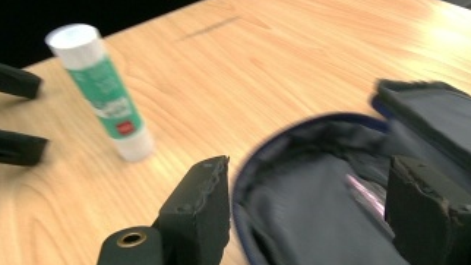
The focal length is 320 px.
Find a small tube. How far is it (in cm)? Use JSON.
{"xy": [73, 41], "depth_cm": 17.4}
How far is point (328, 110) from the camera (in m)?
0.265
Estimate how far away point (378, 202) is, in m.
0.189
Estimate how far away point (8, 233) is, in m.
0.207
